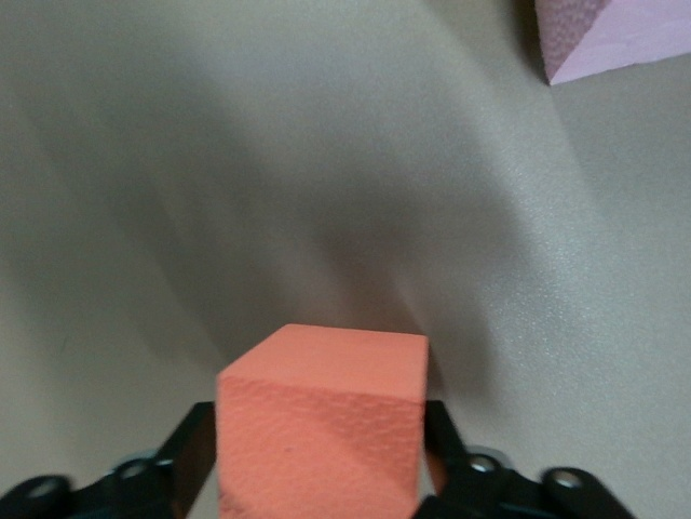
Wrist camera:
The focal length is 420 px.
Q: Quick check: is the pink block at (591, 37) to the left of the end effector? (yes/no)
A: no
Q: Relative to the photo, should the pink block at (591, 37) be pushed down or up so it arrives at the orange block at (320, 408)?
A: down
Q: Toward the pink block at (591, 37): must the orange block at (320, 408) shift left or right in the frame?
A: right
